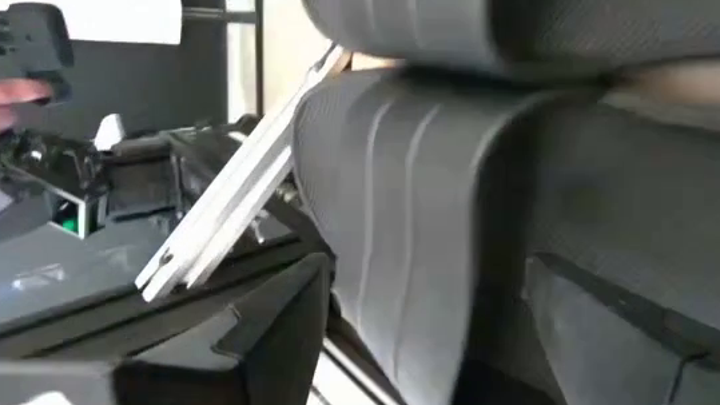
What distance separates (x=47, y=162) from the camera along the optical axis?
1.090 ft

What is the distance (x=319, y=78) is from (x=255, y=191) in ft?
0.212

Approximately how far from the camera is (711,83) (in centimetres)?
10.7

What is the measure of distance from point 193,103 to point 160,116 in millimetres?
128

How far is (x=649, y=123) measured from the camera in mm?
117

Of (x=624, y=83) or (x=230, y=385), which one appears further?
(x=624, y=83)

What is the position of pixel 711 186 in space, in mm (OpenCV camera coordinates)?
(94, -4, 109)

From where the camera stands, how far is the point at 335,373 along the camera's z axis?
0.276 m

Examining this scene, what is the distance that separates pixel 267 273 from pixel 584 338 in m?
0.171

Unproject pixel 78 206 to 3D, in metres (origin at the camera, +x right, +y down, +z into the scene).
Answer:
(-0.226, 0.003, 0.357)

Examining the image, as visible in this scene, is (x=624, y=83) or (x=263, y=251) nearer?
(x=624, y=83)

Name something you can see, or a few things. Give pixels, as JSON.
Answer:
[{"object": "ribbed strap", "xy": [492, 221]}]

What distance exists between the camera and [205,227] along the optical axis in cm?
20.8

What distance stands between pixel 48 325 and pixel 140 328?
0.034 meters

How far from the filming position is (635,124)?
0.394ft

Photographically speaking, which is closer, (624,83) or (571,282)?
(571,282)

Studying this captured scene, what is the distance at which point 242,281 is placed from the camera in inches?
8.49

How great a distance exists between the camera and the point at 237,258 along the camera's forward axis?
0.217 m
